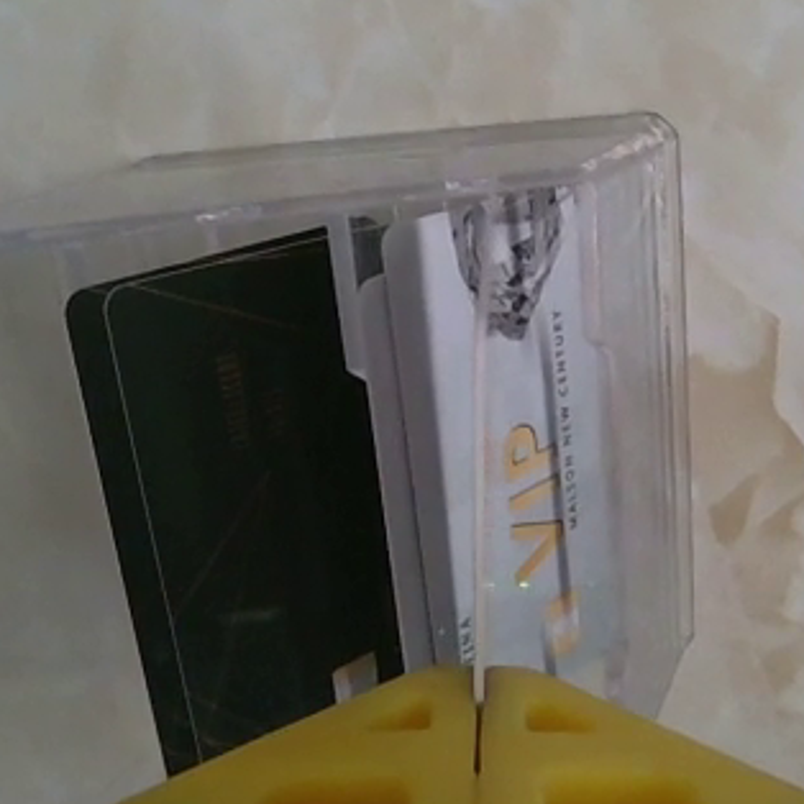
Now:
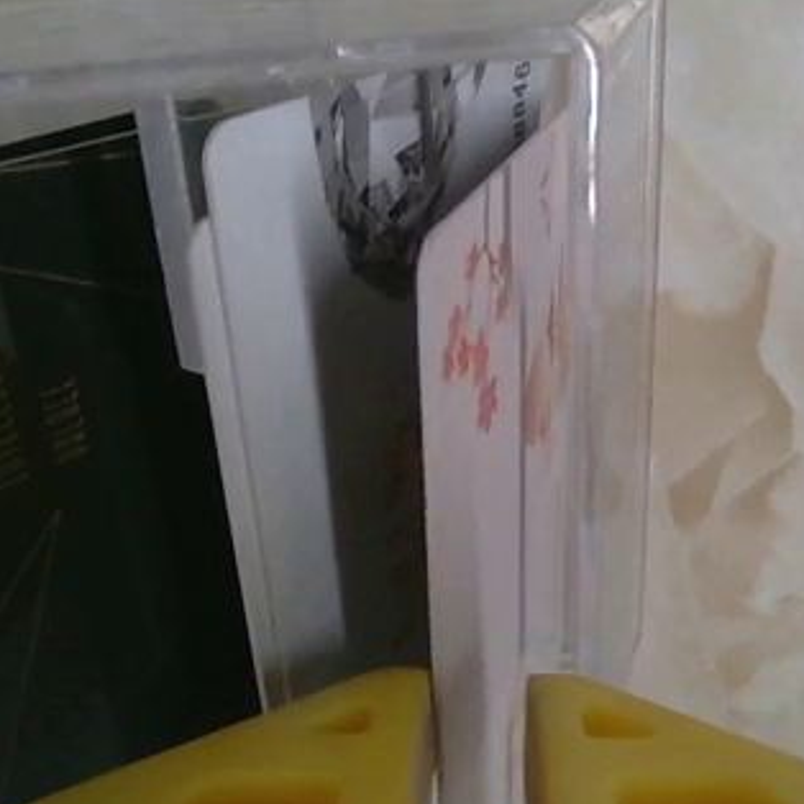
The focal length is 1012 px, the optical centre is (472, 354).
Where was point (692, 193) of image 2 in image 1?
[711, 281]
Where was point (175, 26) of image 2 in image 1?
[349, 175]
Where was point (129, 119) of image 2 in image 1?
[323, 229]
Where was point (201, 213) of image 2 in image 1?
[362, 286]
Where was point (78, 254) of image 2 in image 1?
[289, 310]
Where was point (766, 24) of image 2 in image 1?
[756, 160]
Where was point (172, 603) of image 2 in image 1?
[336, 544]
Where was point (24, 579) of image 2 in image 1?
[248, 511]
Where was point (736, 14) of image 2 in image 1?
[733, 154]
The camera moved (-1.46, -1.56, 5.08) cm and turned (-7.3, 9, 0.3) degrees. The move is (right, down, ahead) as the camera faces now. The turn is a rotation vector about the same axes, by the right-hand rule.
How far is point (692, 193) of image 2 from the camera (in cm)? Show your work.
Match in image 1: (711, 281)
Lens distortion: small
Without the rotation = (711, 281) rotated by (7.3, -9, -0.3) degrees = (550, 152)
Parallax in x = 550 − 692 = -142 px
Pixels from centre = 550 − 472 = 78 px
Depth = (focal length × move right − pixels from centre × move ahead) ÷ parallax = (1012 × (-1.46) − 78 × 5.08) ÷ (-142) = (-1477.52 − 396.24) ÷ (-142) = -1873.76 ÷ (-142) = 13.2 cm
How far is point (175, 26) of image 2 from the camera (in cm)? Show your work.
Match in image 1: (349, 175)
Lens distortion: small
Without the rotation = (349, 175) rotated by (7.3, -9, -0.3) degrees = (175, 31)
Parallax in y = 31 − 26 = 5 px, too small to triangulate
Estimated depth ≈ 11.2 cm
